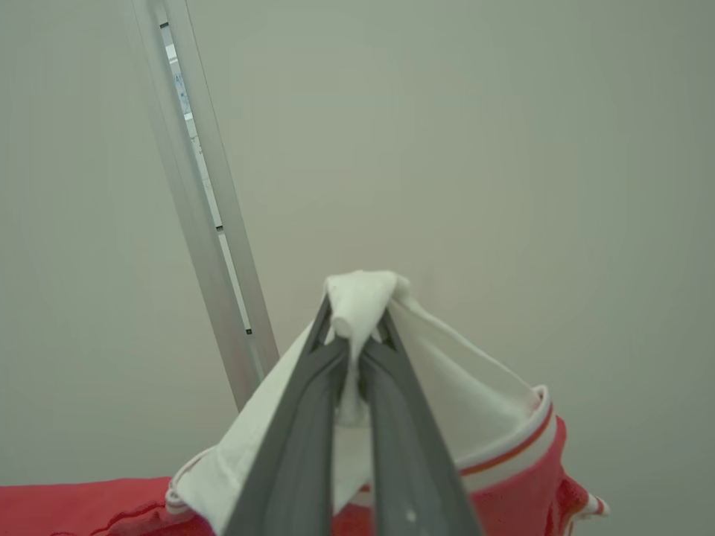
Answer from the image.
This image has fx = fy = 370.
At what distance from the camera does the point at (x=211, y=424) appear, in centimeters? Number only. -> 50.9
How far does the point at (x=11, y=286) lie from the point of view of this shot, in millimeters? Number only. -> 501
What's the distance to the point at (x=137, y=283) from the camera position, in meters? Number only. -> 0.483
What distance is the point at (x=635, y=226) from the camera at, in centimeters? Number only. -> 40.9
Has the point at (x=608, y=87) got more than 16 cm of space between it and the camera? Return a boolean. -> True
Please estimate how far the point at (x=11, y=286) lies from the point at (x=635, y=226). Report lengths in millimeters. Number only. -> 825
